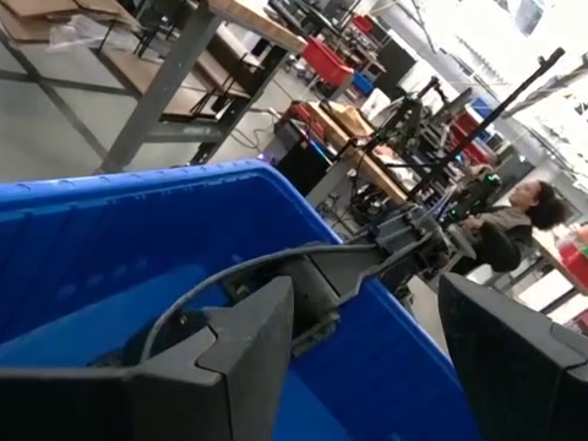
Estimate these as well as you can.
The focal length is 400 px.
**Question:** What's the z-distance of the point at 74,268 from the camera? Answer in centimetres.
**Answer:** approximately 39.8 cm

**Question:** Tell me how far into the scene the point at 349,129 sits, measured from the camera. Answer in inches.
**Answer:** approximately 91.2 in

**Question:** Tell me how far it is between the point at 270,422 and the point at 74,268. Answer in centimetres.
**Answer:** approximately 37.6 cm

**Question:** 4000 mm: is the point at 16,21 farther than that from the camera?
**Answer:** no

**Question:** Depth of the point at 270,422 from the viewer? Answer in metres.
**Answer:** approximately 0.082 m

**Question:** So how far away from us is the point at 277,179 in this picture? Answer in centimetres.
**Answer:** approximately 57.1 cm

